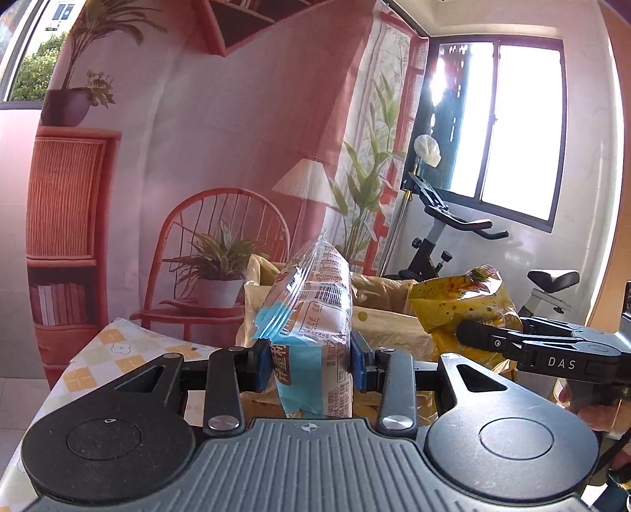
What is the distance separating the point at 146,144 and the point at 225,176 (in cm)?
23.2

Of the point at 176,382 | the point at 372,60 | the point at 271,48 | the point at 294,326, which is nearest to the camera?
the point at 176,382

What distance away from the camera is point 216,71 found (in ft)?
1.98

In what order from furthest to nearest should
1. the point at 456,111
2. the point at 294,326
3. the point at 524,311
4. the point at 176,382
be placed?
1. the point at 456,111
2. the point at 524,311
3. the point at 294,326
4. the point at 176,382

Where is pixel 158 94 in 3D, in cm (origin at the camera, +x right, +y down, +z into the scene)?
(-36.4, -41.1, 54.6)

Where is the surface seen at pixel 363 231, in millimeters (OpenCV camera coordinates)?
(210, -140, 1163)

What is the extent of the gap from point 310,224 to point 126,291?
606 mm

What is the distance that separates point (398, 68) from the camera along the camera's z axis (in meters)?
0.93

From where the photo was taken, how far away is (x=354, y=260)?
1180mm

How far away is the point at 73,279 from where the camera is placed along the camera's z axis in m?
0.54

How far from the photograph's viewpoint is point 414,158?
1.78 m

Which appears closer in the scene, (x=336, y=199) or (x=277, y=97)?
(x=277, y=97)

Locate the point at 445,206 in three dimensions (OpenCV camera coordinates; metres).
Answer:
(0.694, -0.313, 1.399)

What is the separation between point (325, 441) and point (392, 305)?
1.661 feet

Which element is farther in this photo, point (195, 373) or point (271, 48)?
point (271, 48)

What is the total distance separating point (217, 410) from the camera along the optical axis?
0.208 ft

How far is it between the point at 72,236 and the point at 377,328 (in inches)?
26.69

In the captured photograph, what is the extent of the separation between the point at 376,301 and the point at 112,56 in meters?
0.82

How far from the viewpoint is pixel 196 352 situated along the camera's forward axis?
56.6cm

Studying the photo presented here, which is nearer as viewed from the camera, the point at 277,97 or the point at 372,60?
the point at 277,97

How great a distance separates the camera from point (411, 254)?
5.610 feet

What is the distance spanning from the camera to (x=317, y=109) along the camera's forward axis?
81.6 centimetres

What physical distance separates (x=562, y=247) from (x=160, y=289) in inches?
68.16
